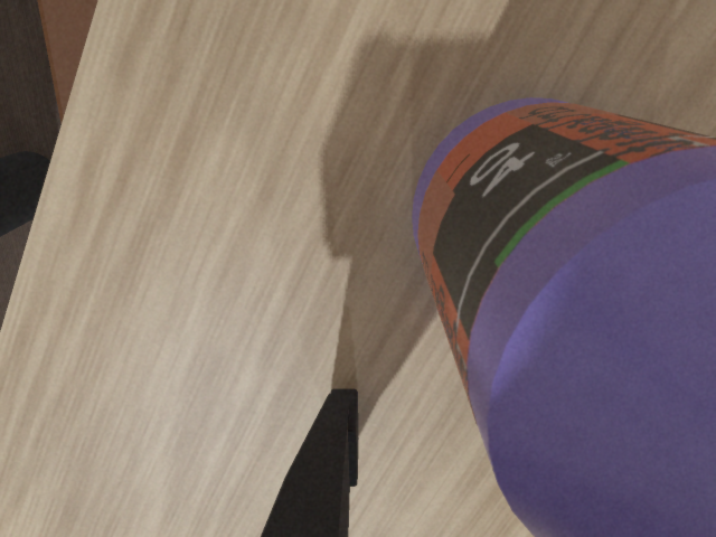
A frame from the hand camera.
Q1. In three-dimensional space, how far apart are the point at (x=399, y=492) and the bottle located at (x=581, y=311)? In mm, please.
A1. 149

Q2. What's the camera's distance to the bottle located at (x=581, y=311)? In mm, please.
A2. 61

Q3. Need depth of the point at (x=295, y=399) from the camera. In mm, please.
A3. 177

Q4. What's the depth of the point at (x=82, y=75) in this frame? In mm, please.
A4. 141

Q5. Which one's nearer, the point at (x=144, y=521) or the point at (x=144, y=336)?
A5. point at (x=144, y=336)

